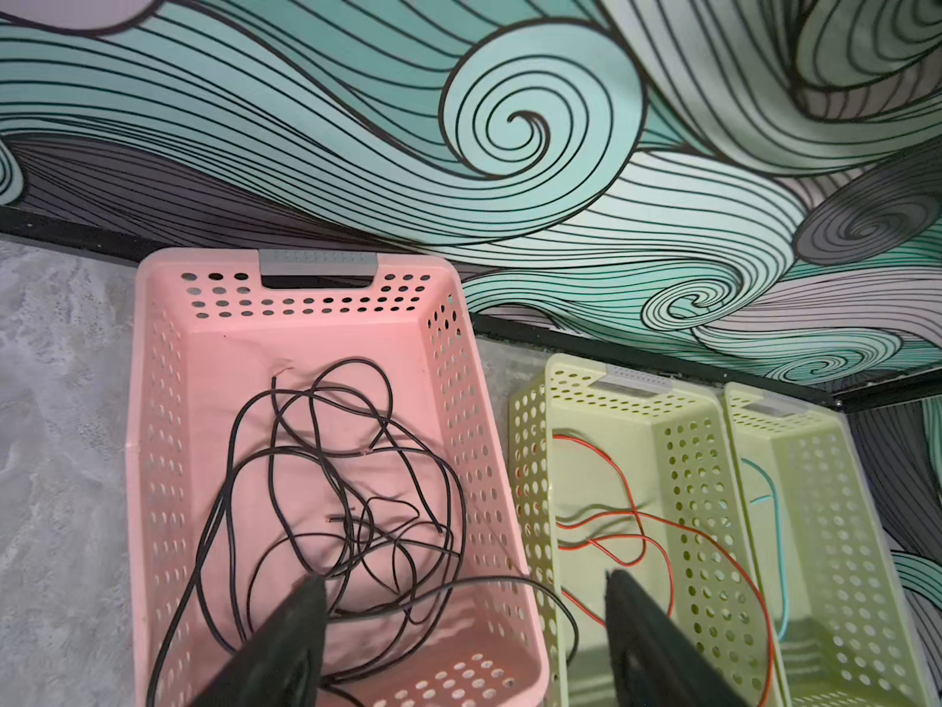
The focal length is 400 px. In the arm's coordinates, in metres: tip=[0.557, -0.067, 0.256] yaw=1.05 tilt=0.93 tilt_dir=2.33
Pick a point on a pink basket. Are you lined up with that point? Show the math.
Pink basket: at (223, 332)
Spot straight below the gripper: (345, 565)
Error right in the picture ≈ -0.112 m
Error up in the picture ≈ 0.156 m
Picture right, in the arm's axes = (cos(yaw), sin(yaw)) = (cos(1.05), sin(1.05)) = (0.498, 0.867)
Picture up, in the arm's axes = (-sin(yaw), cos(yaw)) = (-0.867, 0.498)
Move = error right × picture right + error up × picture up = -0.112 × (0.498, 0.867) + 0.156 × (-0.867, 0.498) = (-0.191, -0.019) m
Goal = tip + move = (0.557, -0.067) + (-0.191, -0.019) = (0.366, -0.086) m
Distance to move = √((-0.191)² + (-0.019)²) = 0.192 m
Lined up (within 0.02 m)? 0.192 ≥ 0.02, so no
